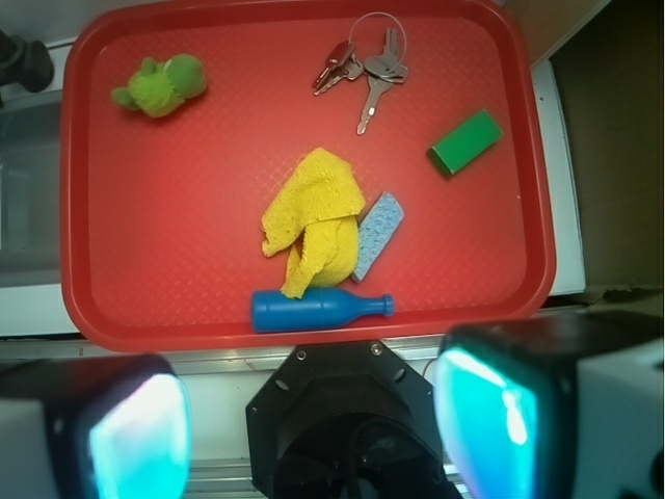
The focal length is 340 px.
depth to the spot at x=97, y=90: 12.6 inches
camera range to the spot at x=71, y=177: 11.8 inches
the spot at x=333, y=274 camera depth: 11.3 inches
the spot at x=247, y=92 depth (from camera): 12.7 inches
